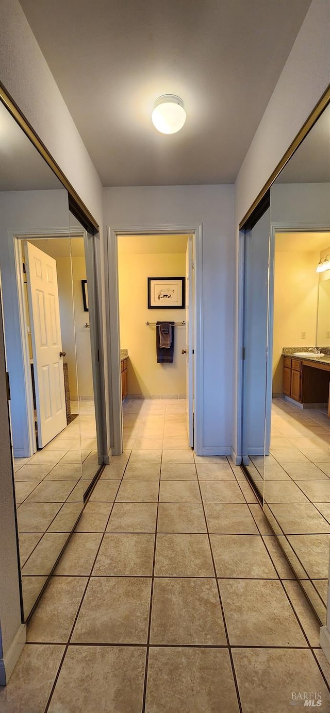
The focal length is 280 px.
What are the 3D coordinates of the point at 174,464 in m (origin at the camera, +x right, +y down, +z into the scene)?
(0.08, 0.95, 2.43)

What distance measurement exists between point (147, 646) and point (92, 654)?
0.20 m

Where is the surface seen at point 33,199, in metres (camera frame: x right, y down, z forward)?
(-0.55, -0.66, 1.17)

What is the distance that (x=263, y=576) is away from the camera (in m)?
1.30

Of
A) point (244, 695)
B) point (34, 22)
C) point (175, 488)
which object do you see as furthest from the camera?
point (175, 488)

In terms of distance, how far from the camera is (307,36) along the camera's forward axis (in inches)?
42.9

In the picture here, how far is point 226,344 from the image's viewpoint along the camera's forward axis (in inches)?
96.5

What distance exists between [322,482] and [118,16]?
6.81 feet

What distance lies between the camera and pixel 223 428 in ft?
8.38

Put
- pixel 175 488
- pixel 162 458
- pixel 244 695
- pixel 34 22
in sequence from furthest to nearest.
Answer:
pixel 162 458 → pixel 175 488 → pixel 34 22 → pixel 244 695

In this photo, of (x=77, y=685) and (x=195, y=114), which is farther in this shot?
(x=195, y=114)

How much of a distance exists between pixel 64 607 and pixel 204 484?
118cm

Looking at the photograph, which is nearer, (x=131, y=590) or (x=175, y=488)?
(x=131, y=590)

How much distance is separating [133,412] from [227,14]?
3768 millimetres

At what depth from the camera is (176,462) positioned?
8.09ft

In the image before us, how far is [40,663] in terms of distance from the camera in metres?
0.97

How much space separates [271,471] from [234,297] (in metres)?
1.39

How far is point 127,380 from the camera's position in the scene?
4.81 metres

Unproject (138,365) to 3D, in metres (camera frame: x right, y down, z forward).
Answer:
(-0.46, 0.15, 4.82)

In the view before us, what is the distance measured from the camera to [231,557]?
4.60 feet

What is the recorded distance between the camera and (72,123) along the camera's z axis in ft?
5.33

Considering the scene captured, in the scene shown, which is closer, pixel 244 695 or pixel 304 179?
pixel 244 695

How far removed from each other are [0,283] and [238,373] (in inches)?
72.8
